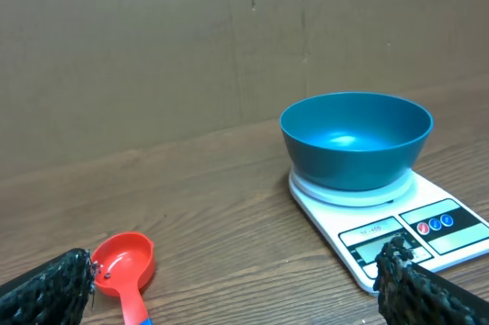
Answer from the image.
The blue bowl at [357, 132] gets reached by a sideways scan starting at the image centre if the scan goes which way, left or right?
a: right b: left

a: right

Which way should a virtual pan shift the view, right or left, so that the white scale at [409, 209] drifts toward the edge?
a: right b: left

b: left

